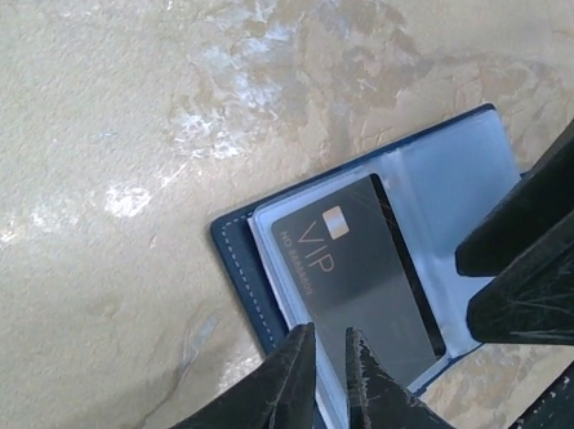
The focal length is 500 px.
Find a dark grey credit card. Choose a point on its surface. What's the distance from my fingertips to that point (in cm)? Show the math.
Where the fingertips would meet: pixel (328, 339), depth ≈ 14.8 cm
Dark grey credit card: pixel (343, 249), depth ≈ 19.3 cm
Ahead = object depth - fingertip depth = 19.3 - 14.8 = 4.5 cm
Right of the fingertips ≈ 0.3 cm
Down from the fingertips ≈ -2.7 cm
Straight-line distance = √(ahead² + right² + down²) = √(4.5² + 0.3² + (-2.7)²) = 5.3 cm
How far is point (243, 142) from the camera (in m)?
0.182
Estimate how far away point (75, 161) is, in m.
0.151
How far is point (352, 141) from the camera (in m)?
0.209
